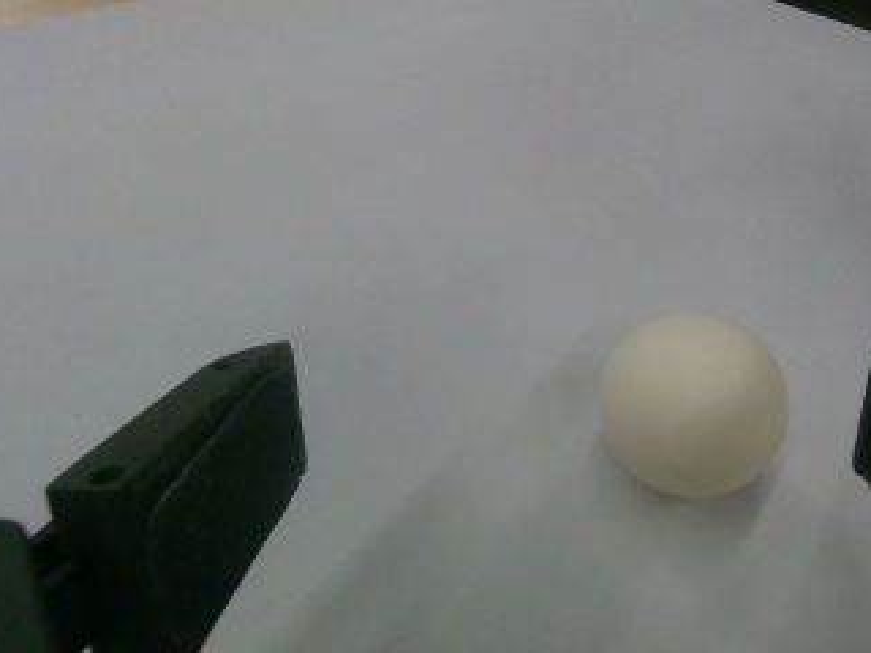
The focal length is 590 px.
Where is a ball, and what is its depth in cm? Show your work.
Pixel: (695, 395)
Edges: (602, 405), (787, 405)
Apparent size = 787 − 602 = 185 px
Actual size ≈ 3.8 cm
Distance from the camera = focal length × actual size ÷ apparent size = 590 × 3.8 ÷ 185 = 12.1 cm
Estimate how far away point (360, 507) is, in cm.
13.0
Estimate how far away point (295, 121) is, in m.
0.233
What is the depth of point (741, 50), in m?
0.318
